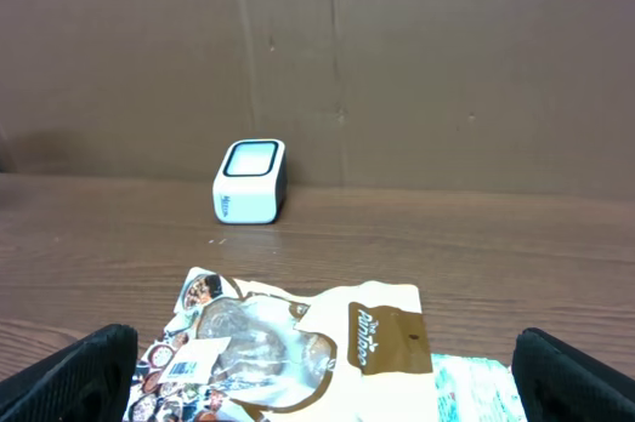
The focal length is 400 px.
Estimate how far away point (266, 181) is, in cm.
54.1
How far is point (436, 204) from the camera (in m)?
0.574
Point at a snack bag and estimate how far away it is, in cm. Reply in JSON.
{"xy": [272, 355], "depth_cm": 30.8}
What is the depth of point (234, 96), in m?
0.653
